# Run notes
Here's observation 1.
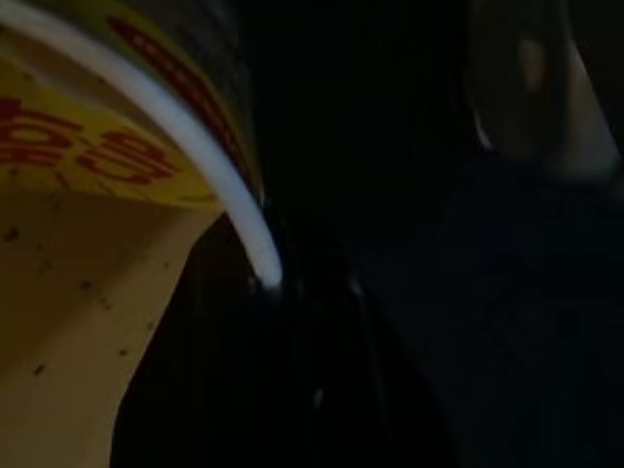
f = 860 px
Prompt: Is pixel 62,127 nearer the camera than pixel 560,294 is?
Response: yep

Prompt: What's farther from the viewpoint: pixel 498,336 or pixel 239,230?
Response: pixel 498,336

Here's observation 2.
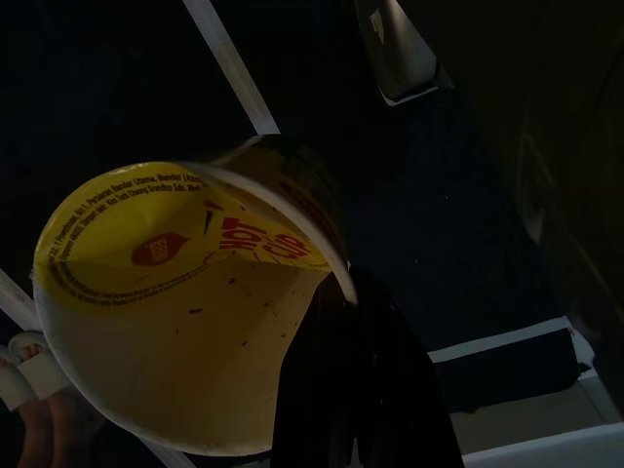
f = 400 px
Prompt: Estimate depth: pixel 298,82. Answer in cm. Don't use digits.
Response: forty-nine centimetres

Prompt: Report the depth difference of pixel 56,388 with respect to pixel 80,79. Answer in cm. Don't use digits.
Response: twenty-five centimetres

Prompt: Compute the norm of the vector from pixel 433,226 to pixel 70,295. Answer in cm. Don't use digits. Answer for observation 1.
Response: forty-nine centimetres

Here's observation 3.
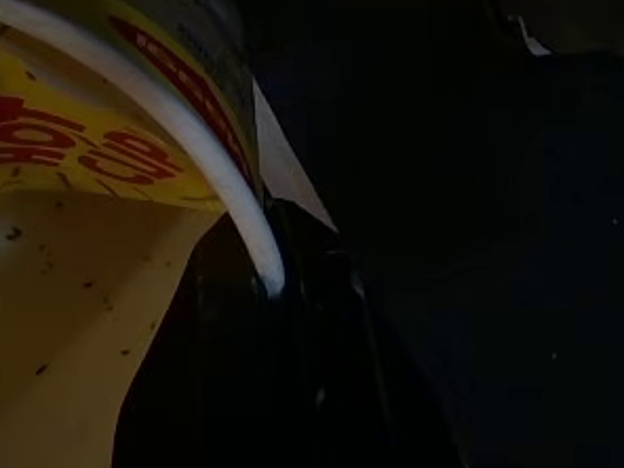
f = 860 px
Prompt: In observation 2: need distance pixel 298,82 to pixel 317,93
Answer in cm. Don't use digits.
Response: three centimetres

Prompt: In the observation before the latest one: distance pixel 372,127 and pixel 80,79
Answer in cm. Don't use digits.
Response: thirty-eight centimetres

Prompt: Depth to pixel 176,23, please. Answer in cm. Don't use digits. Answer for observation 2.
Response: forty-seven centimetres

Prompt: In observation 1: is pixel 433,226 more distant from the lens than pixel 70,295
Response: yep

